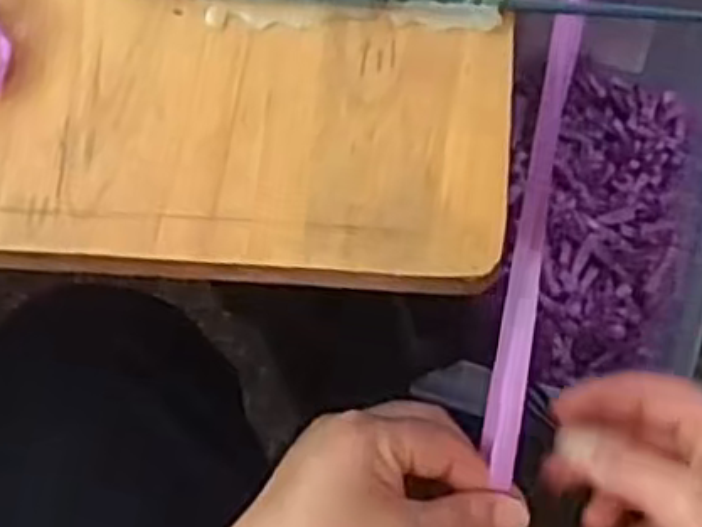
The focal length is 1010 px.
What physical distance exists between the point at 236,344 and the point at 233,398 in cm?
7.4

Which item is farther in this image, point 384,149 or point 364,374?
point 364,374

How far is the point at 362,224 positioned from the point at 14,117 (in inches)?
5.47

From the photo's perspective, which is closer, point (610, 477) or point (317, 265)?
point (317, 265)

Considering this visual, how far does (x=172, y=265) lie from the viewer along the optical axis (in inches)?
14.29

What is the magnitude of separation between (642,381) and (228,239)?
200 millimetres

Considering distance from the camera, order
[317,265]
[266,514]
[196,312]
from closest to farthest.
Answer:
[317,265], [266,514], [196,312]

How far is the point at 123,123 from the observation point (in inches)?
15.00

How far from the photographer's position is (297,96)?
1.247 feet

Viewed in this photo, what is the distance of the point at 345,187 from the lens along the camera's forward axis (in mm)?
364

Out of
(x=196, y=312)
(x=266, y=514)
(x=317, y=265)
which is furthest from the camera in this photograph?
(x=196, y=312)

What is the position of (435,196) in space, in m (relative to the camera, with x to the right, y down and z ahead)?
(0.030, -0.024, 0.360)

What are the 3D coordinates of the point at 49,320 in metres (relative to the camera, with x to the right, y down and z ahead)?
(-0.185, 0.035, 0.642)

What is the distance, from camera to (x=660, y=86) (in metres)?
1.061

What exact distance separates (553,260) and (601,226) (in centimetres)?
7.2

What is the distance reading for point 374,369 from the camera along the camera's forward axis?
2.599 feet

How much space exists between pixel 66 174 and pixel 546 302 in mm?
625

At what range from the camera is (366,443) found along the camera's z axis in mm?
407

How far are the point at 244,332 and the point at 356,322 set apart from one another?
84 millimetres

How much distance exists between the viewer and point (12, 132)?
382 millimetres

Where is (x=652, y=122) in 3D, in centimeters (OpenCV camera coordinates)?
(32.1, -15.1, 105.3)

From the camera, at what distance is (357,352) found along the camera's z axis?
785 mm

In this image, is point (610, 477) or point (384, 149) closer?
point (384, 149)
